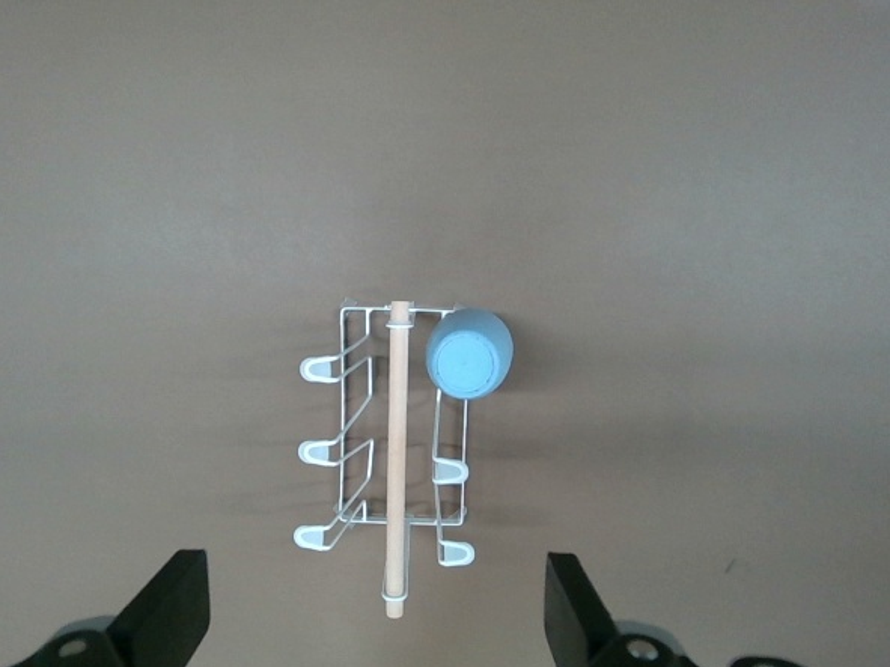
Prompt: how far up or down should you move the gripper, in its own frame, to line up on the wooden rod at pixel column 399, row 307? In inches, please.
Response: The gripper's vertical error to the wooden rod at pixel column 399, row 307, expressed in its own frame, is 3.3 in up.

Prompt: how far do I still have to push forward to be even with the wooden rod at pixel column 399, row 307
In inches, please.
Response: The axial distance from the jaws to the wooden rod at pixel column 399, row 307 is 10.9 in.

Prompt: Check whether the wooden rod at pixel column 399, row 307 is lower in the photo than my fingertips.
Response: No.

